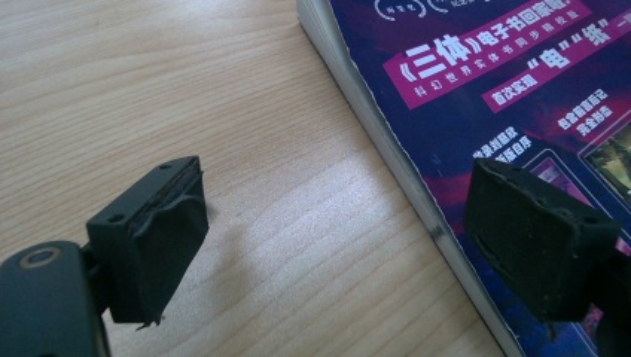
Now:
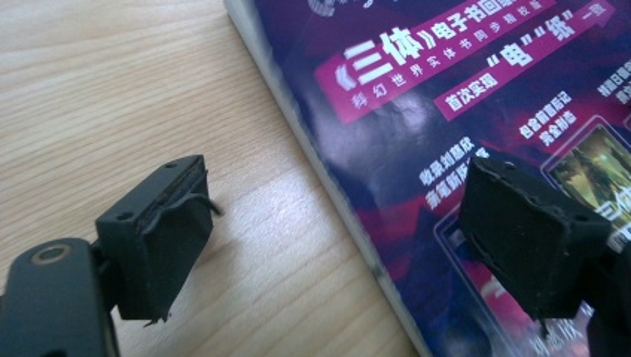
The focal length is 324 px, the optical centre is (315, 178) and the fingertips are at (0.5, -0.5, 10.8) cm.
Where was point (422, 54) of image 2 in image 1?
[470, 57]
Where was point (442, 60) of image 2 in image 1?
[487, 63]
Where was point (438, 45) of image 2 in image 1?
[483, 50]
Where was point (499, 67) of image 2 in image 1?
[539, 69]
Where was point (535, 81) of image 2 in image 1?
[572, 80]
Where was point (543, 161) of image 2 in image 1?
[580, 148]
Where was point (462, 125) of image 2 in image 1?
[506, 117]
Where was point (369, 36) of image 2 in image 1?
[425, 40]
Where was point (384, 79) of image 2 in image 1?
[439, 76]
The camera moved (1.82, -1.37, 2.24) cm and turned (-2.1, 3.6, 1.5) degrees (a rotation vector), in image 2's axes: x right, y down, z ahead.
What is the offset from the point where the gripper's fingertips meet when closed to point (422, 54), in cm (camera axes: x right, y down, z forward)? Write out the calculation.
Match in image 1: (470, 57)
Lens distortion: small
With the camera's turn undone = (470, 57) rotated by (2.1, -3.6, -1.5) degrees = (444, 43)
Parallax in x = 444 - 422 = 22 px
Pixels from centre = 444 - 315 = 129 px
Depth = (focal length * move right - pixels from centre * move ahead) / parallax = (324 * 1.82 - 129 * 2.24) / 22 = (589.68 - 288.96) / 22 = 300.72 / 22 = 13.7 cm
Right of the camera = (x - centre x) * depth / focal length = (422 - 315) * 13.7 / 324 = 4.5 cm
Down from the camera = (y - centre y) * depth / focal length = (54 - 178) * 13.7 / 324 = -5.2 cm
From the fingertips = (right, down, depth) - fingertips = (4.5, -5.2, 13.7) - (0.5, -0.5, 10.8) = (4.0, -4.7, 2.9) cm
Is that point where the fingertips would close? no
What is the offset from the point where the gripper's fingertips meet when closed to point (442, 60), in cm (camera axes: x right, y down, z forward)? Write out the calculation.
Match in image 1: (487, 63)
Lens distortion: small
With the camera's turn undone = (487, 63) rotated by (2.1, -3.6, -1.5) degrees = (461, 49)
Parallax in x = 461 - 442 = 19 px
Pixels from centre = 461 - 315 = 146 px
Depth = (focal length * move right - pixels from centre * move ahead) / parallax = (324 * 1.82 - 146 * 2.24) / 19 = (589.68 - 327.04) / 19 = 262.64 / 19 = 13.8 cm
Right of the camera = (x - centre x) * depth / focal length = (442 - 315) * 13.8 / 324 = 5.4 cm
Down from the camera = (y - centre y) * depth / focal length = (60 - 178) * 13.8 / 324 = -5.0 cm
From the fingertips = (right, down, depth) - fingertips = (5.4, -5.0, 13.8) - (0.5, -0.5, 10.8) = (4.9, -4.5, 3.0) cm
Is that point where the fingertips would close? no
